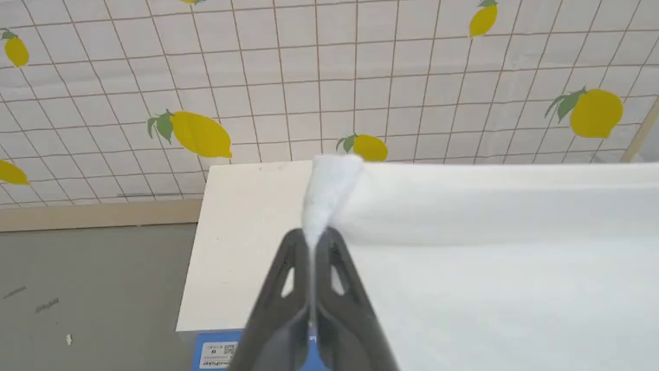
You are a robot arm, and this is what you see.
Please tell me the depth of the lemon-patterned tiled wall at (299, 37) as seen from the camera. In cm, please. Just the number.
55.0

The spot at pixel (61, 0) closer than 28 cm to the lens? Reply YES or NO.
NO.

does the spot at pixel (237, 106) exceed 30 cm in distance from the camera
Reply YES or NO.
YES.

